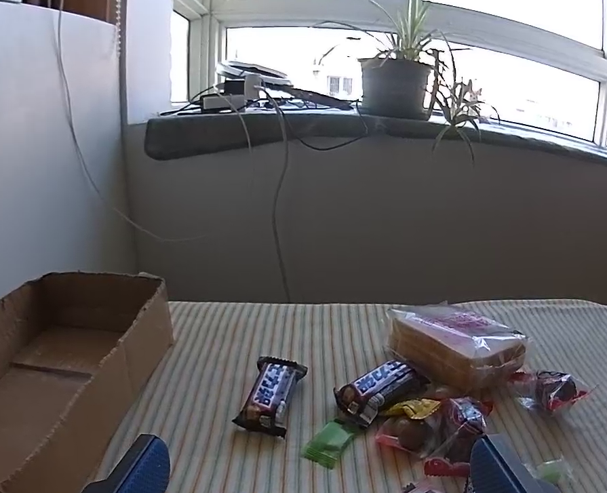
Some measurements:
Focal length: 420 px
What is the distance between the camera and the point at (603, 92) (metres)?
=> 1.369 m.
What is the distance between the camera and the point at (199, 365) (metres)?
=> 0.350 m.
What is the distance between the camera and the point at (319, 79) (metres)?
=> 1.429 m.
